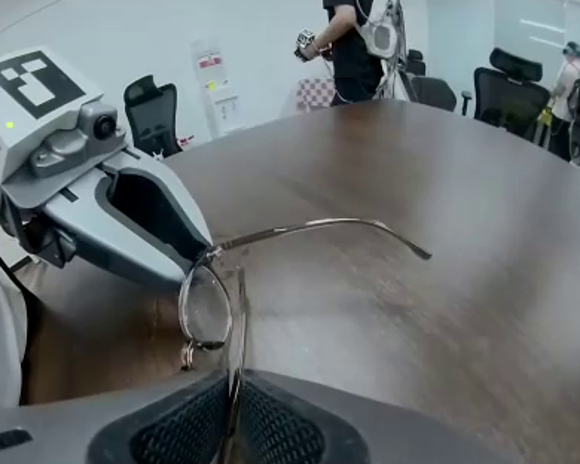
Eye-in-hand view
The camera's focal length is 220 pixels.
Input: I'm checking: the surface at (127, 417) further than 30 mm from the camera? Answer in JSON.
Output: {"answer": true}
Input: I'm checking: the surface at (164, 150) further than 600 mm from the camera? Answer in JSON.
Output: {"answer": true}
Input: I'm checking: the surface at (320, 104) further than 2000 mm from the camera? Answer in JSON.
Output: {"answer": true}
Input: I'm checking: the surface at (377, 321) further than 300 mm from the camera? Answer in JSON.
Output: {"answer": false}
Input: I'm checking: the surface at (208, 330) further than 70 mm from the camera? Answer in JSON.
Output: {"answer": true}
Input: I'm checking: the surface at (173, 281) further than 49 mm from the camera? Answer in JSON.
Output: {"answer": true}
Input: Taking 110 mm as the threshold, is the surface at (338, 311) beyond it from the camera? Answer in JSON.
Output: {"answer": true}
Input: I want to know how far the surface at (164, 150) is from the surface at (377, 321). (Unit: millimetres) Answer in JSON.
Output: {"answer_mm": 1553}
